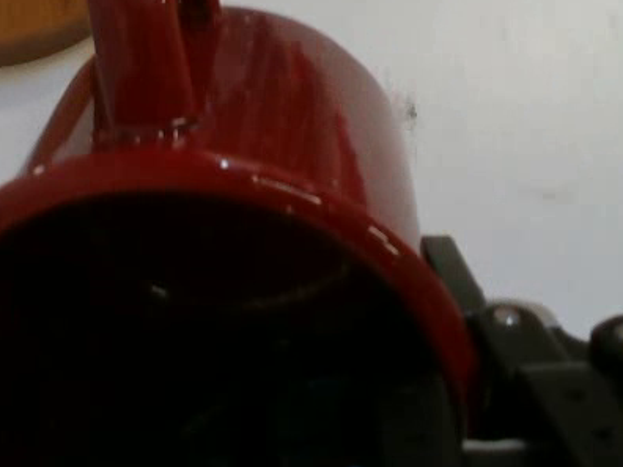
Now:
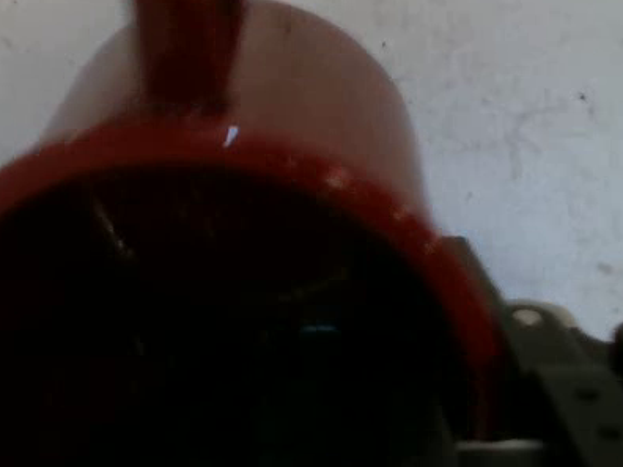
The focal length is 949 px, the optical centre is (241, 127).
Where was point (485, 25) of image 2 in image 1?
hidden
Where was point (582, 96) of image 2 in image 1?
hidden
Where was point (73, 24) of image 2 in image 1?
hidden
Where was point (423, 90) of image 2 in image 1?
hidden
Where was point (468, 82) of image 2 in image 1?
hidden
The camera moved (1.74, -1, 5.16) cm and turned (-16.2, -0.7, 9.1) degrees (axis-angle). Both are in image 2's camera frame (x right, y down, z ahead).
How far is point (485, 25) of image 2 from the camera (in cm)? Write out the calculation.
Match in image 1: hidden, so can't triangulate
Estimated depth ≈ 26.5 cm
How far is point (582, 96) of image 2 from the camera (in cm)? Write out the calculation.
Match in image 1: hidden, so can't triangulate
Estimated depth ≈ 25.4 cm
